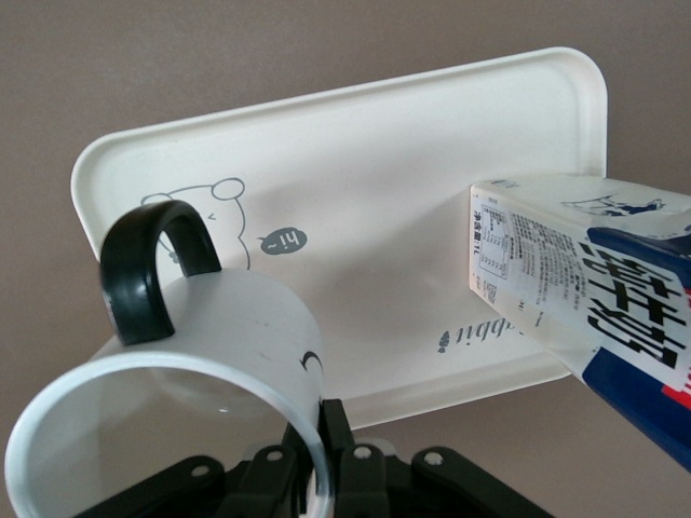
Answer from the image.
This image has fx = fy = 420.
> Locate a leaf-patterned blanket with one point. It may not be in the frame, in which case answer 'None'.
None
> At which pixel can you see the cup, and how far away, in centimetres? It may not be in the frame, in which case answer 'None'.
column 204, row 366, 11.1 cm
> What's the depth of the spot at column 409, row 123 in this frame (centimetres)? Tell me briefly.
Roughly 24.4 cm from the viewpoint.
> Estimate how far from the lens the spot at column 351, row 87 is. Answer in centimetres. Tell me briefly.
Depth: 23.2 cm.
